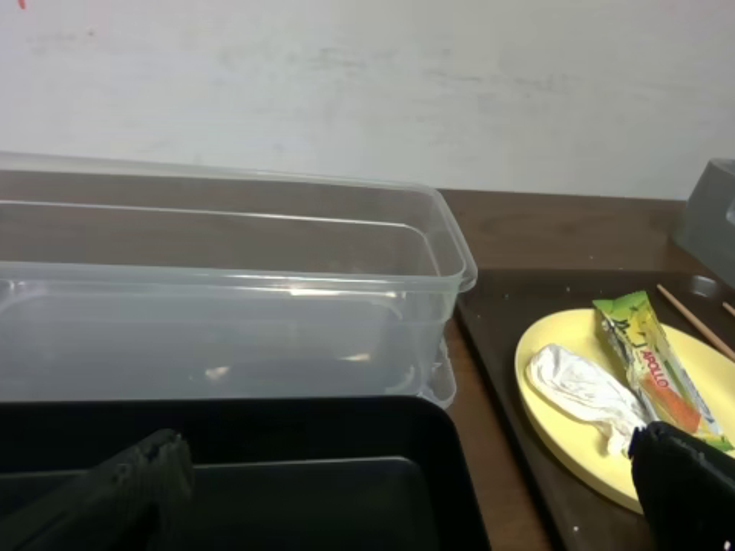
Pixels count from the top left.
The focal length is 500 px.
(1) What's the camera depth reading for the spot at 660,140? A rough figure will do.
Solution: Approximately 639 millimetres.
(2) Find the distance between the spot at 565,308 and the camera. A rough figure will do.
Solution: That's 427 millimetres.
(3) How far is the black tray at 222,475 from where the picture was taken? A rough figure will do.
Solution: The depth is 267 millimetres.
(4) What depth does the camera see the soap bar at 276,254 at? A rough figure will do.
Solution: I'd need a view that shows the soap bar, and this one doesn't.
